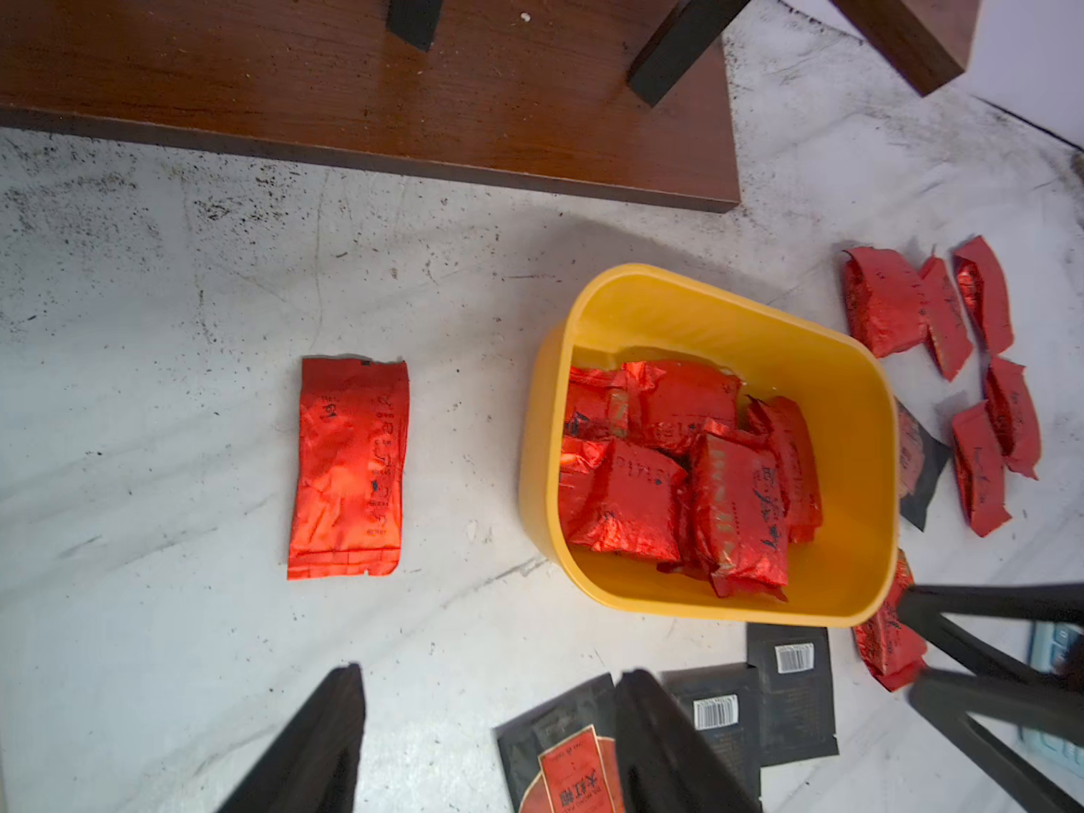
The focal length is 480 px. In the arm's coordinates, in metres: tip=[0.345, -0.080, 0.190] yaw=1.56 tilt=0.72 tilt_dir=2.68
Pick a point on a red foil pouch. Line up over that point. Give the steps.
Red foil pouch: at (352, 434)
Where the gripper would land: (380, 579)
Gap right in the picture ≈ -0.019 m
Gap up in the picture ≈ 0.070 m
Picture right, in the arm's axes = (cos(yaw), sin(yaw)) = (cos(1.56), sin(1.56)) = (0.011, 1.000)
Picture up, in the arm's axes = (-sin(yaw), cos(yaw)) = (-1.000, 0.011)
Move = gap right · picture right + gap up · picture up = -0.019 · (0.011, 1.000) + 0.070 · (-1.000, 0.011) = (-0.070, -0.018) m
Goal = tip + move = (0.345, -0.080) + (-0.070, -0.018) = (0.275, -0.098) m
Distance to move = √((-0.070)² + (-0.018)²) = 0.072 m
Lined up to begin with (within 0.02 m)? 0.072 ≥ 0.02, so no
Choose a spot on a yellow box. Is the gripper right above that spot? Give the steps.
Yellow box: at (643, 314)
Where the gripper would land: (380, 579)
Gap right in the picture ≈ 0.145 m
Gap up in the picture ≈ 0.143 m
Picture right, in the arm's axes = (cos(yaw), sin(yaw)) = (cos(1.56), sin(1.56)) = (0.011, 1.000)
Picture up, in the arm's axes = (-sin(yaw), cos(yaw)) = (-1.000, 0.011)
Move = gap right · picture right + gap up · picture up = 0.145 · (0.011, 1.000) + 0.143 · (-1.000, 0.011) = (-0.141, 0.147) m
Goal = tip + move = (0.345, -0.080) + (-0.141, 0.147) = (0.204, 0.067) m
Distance to move = √((-0.141)² + 0.147²) = 0.204 m
Lined up (within 0.02 m)? 0.204 ≥ 0.02, so no
